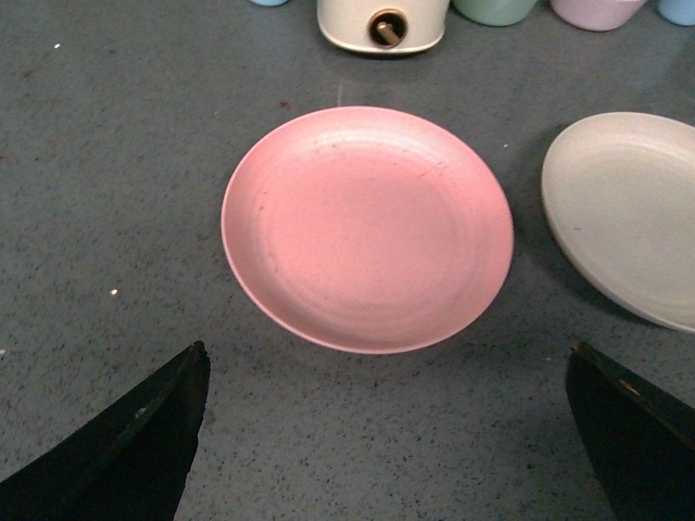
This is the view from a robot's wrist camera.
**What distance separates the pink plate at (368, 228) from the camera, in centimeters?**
35.7 centimeters

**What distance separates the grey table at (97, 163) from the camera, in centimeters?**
37.4 centimeters

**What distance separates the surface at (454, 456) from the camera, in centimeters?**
27.1 centimeters

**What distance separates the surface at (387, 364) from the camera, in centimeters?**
29.9 centimeters

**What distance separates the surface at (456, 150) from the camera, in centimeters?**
37.5 centimeters

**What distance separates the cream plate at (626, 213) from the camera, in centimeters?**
37.3 centimeters

